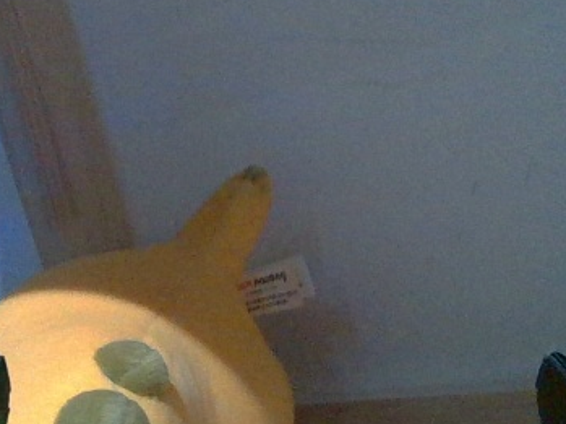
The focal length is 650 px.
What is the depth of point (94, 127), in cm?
41.2
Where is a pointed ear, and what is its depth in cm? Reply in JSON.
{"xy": [224, 229], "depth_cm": 31.9}
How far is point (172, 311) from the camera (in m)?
0.253
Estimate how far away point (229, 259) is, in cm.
31.4
